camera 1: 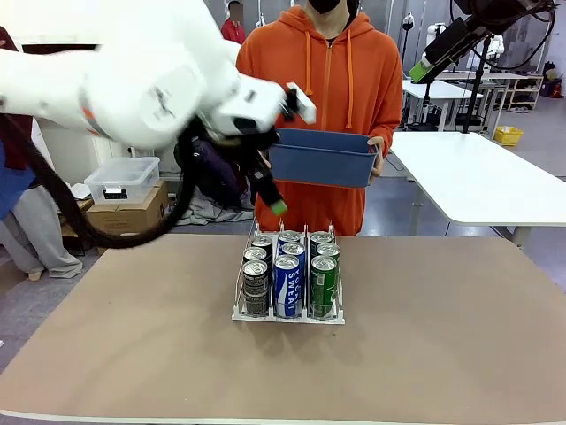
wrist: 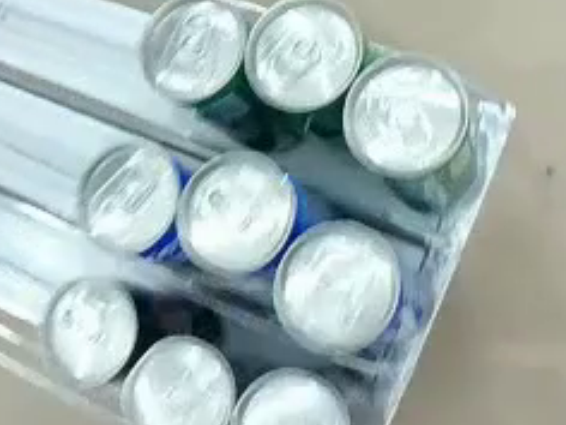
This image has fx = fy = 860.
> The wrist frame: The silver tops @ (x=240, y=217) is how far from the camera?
0.366 m
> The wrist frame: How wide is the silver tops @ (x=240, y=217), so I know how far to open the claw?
0.051 m
